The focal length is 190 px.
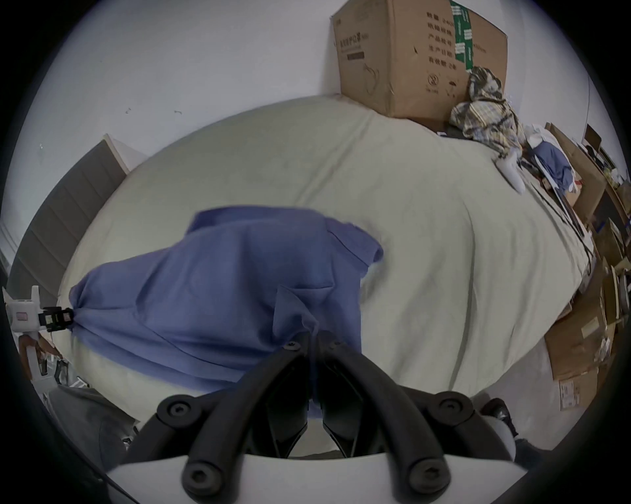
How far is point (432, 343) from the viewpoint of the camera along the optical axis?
117mm

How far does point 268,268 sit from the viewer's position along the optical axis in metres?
0.154

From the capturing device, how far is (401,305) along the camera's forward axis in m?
0.139

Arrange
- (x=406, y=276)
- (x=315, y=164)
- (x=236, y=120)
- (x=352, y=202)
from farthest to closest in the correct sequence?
(x=236, y=120), (x=315, y=164), (x=352, y=202), (x=406, y=276)

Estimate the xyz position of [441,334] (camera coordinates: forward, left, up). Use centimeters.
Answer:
(12.0, -10.2, -6.6)

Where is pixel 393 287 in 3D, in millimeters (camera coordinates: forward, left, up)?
(149, -66, -30)

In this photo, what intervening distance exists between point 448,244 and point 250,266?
0.199m

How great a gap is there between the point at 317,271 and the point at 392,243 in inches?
3.23

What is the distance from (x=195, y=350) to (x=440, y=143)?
1.752 ft

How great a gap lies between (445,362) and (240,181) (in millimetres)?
353

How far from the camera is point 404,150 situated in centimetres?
28.7

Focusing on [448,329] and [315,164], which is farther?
[315,164]

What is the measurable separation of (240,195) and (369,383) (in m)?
0.276

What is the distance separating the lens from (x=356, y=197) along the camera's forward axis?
22.0cm

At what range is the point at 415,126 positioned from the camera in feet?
1.226

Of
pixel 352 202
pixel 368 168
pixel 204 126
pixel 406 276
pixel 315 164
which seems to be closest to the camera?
pixel 406 276

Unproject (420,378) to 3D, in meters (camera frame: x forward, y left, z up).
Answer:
(0.104, -0.078, -0.094)

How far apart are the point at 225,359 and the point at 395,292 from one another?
14.7 centimetres

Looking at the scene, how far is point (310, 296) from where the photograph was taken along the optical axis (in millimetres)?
138

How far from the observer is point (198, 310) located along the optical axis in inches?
5.30

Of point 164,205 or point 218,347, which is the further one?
point 164,205

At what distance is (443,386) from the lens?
0.313 feet
